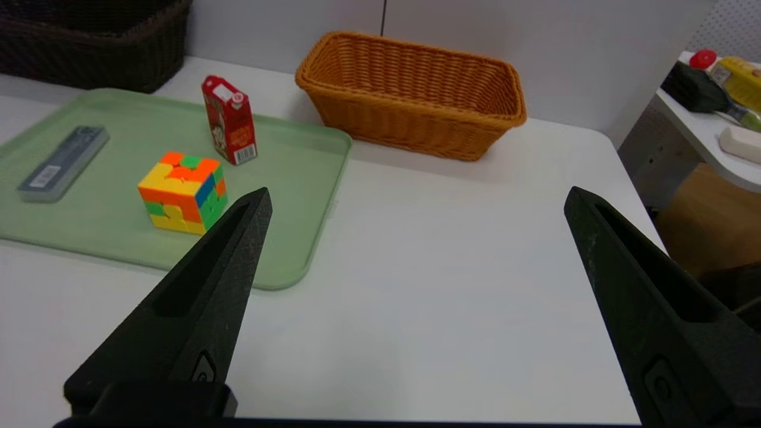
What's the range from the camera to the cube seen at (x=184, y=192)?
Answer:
34.9 centimeters
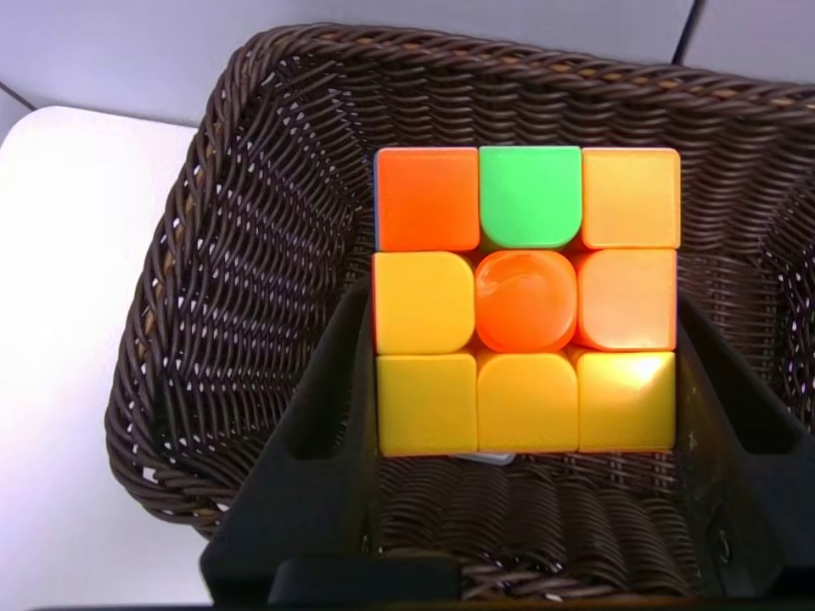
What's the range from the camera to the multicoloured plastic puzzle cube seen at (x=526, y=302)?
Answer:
11.0 centimeters
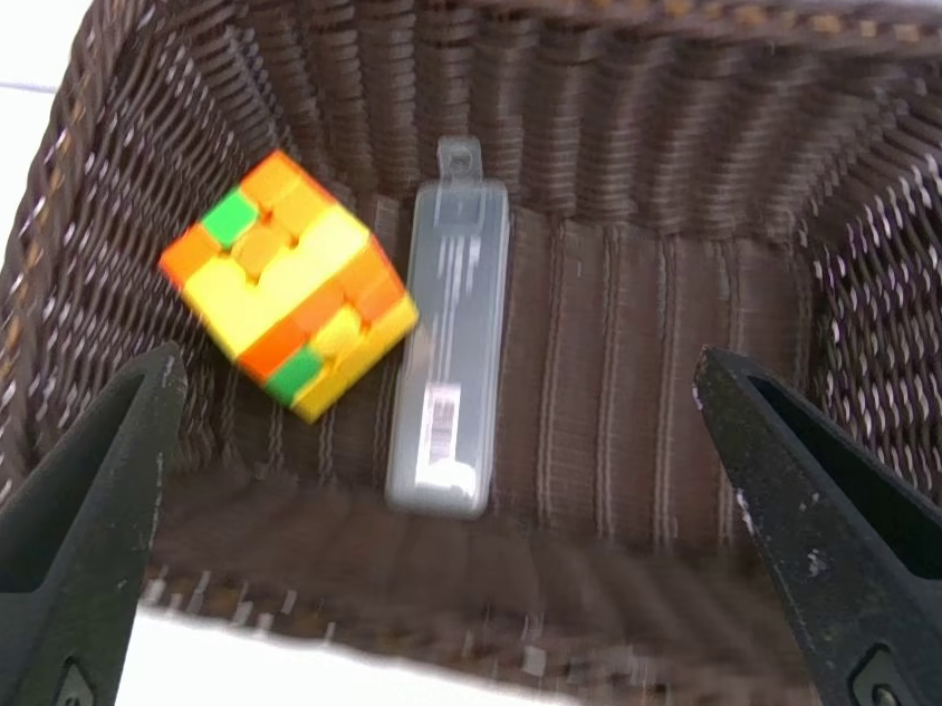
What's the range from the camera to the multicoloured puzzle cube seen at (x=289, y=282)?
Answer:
22.8 centimeters
